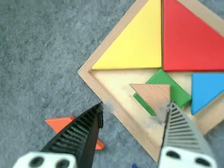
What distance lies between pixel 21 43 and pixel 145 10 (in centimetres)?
16.1

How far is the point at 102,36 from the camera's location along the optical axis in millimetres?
168

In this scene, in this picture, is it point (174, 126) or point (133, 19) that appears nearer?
point (174, 126)

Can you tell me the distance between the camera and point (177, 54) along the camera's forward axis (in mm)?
135

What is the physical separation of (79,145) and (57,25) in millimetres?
153

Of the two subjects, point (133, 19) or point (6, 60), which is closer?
point (133, 19)

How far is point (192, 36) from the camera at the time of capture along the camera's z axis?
0.431 feet

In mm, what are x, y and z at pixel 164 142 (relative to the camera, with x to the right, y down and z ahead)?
(27, 31, 83)

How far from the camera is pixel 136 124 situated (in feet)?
0.499

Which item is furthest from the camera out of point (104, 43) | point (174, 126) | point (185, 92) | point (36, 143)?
point (36, 143)

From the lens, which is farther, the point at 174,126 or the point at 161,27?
the point at 161,27

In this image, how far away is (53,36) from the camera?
0.190 metres

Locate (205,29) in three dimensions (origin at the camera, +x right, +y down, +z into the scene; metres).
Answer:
(0.075, -0.044, 0.128)

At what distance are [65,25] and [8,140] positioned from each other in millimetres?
176

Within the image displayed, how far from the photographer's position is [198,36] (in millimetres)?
130

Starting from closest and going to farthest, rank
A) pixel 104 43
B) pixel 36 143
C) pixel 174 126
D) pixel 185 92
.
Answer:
pixel 174 126 < pixel 185 92 < pixel 104 43 < pixel 36 143

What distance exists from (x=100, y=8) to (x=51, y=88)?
107 mm

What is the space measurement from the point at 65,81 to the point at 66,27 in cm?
6.2

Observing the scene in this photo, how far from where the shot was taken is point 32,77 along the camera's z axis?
20.2 cm

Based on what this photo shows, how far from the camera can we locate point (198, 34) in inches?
5.12

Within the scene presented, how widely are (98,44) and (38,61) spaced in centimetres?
8.3

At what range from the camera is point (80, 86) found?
179mm

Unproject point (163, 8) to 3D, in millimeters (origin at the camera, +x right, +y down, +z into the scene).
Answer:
(45, -66, 139)
